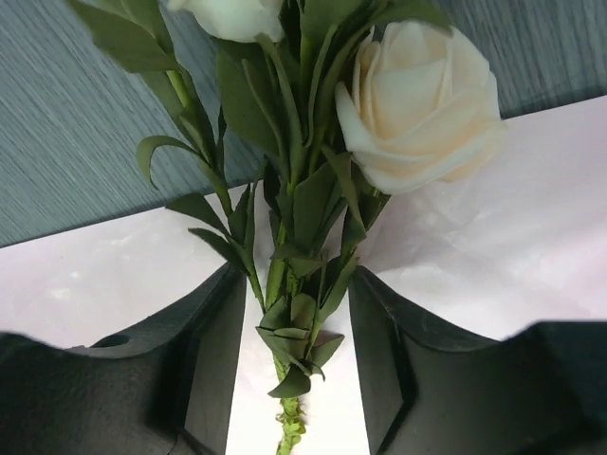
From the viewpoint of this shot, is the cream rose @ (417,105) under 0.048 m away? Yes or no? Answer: No.
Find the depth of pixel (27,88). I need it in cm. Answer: 13.6 cm.
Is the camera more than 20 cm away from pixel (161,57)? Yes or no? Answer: No.
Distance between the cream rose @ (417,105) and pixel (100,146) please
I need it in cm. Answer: 11.9 cm.
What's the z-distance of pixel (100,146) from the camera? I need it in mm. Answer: 143 mm.
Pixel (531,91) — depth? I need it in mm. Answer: 113 mm.
